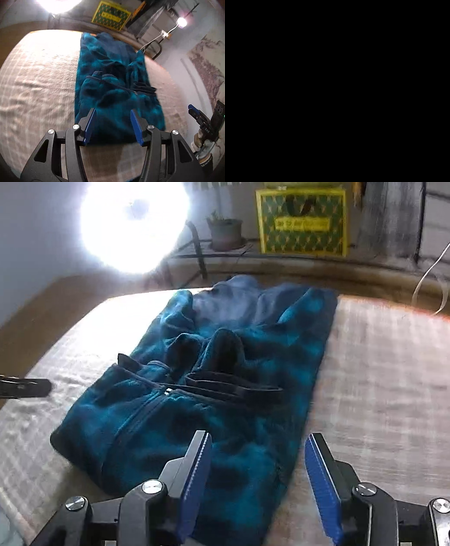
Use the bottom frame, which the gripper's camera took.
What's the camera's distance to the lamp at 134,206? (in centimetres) 69.8 cm.
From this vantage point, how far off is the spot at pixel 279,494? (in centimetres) 24.6 cm.
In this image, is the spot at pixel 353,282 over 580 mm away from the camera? Yes.
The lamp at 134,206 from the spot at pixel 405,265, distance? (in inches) 41.6 in.
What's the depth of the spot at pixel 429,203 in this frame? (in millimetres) 889 mm.
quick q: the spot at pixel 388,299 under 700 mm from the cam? No.
